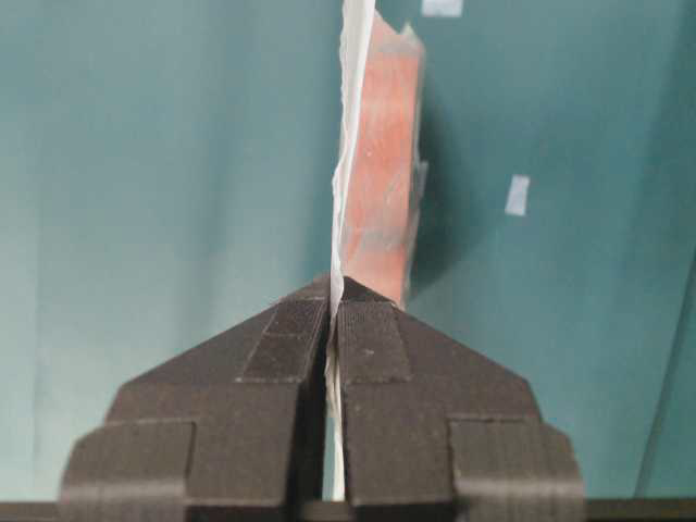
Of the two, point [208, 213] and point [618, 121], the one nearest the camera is point [618, 121].
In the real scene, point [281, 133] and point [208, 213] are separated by 5 centimeters, point to point.
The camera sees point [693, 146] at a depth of 25 centimeters.
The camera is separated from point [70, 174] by 30 centimeters.
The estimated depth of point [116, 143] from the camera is 29 centimeters.
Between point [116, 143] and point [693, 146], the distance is 22 centimeters.
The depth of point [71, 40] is 29 centimeters.
